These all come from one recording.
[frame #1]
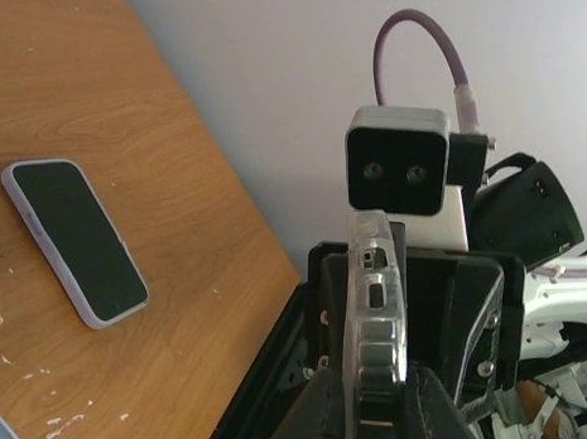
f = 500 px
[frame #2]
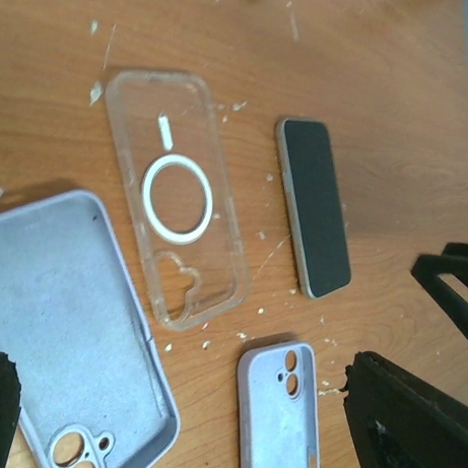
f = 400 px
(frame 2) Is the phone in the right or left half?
right
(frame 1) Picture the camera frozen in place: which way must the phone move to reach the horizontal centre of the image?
right
